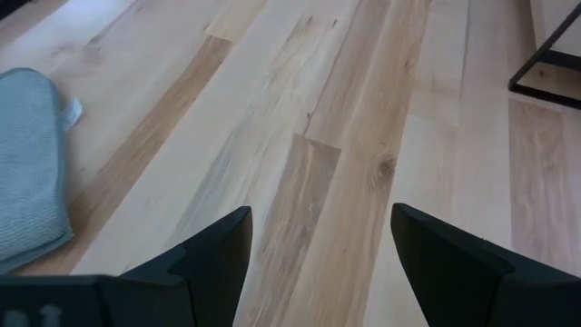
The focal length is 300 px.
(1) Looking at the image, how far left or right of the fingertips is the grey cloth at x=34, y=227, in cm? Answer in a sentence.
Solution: I'd say 16 cm to the left.
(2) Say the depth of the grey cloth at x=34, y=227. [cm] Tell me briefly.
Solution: About 17 cm.
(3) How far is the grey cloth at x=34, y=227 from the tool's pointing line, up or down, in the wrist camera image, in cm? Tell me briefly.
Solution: Estimate: 4 cm down.
